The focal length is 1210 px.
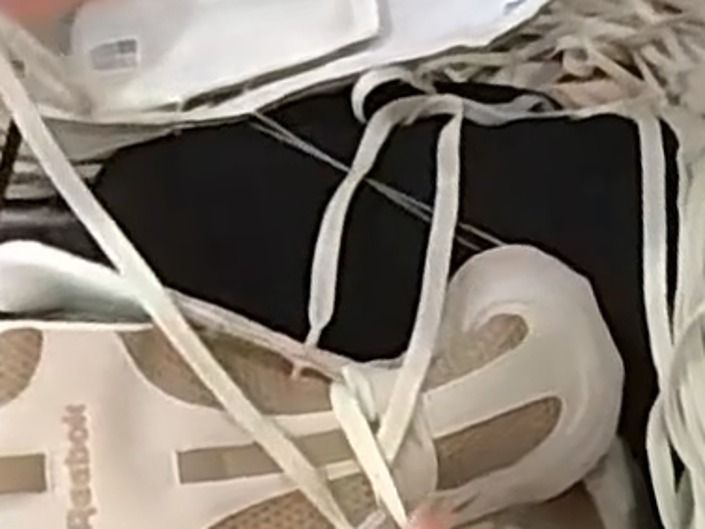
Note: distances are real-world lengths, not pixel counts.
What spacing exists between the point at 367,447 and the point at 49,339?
10.6 centimetres

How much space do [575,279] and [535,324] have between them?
0.031 meters

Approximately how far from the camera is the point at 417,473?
0.397 meters

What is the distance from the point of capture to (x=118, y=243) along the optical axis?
1.318ft

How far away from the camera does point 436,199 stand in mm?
440

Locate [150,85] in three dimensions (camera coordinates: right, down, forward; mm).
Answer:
(-88, -78, 542)

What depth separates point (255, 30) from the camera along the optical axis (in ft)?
1.829

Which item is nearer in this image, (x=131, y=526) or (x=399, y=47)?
(x=131, y=526)

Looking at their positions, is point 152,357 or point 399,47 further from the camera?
point 399,47

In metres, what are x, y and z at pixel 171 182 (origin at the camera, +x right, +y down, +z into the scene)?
(-0.072, -0.033, 0.495)

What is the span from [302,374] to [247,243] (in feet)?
0.351

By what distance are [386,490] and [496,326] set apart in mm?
67

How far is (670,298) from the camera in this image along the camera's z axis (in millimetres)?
428

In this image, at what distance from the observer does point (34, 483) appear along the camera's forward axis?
0.368 meters

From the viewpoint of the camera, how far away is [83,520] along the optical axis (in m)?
0.368

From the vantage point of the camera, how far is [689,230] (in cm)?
43.3

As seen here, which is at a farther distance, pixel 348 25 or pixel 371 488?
pixel 348 25

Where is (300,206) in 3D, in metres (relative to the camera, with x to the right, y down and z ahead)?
(-0.021, -0.023, 0.491)

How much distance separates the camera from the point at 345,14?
0.561 m

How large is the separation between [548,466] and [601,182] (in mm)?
126

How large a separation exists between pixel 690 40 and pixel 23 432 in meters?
0.490
